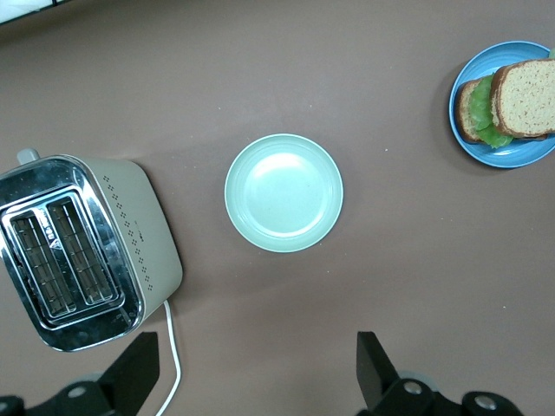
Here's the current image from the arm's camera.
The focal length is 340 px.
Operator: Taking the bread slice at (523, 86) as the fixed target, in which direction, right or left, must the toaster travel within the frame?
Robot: Right
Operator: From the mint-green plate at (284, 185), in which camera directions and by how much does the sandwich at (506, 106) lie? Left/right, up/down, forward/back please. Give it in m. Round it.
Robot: Right: 0.32 meters; up: 0.11 meters; back: 0.10 meters
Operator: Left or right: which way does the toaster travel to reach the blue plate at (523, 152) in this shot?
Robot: Right
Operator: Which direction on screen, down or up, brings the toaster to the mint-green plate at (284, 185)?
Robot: Up
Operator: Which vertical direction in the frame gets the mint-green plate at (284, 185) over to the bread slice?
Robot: Up
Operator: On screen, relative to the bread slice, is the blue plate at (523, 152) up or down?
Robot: Down
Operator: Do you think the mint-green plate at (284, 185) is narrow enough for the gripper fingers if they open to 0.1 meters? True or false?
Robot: False
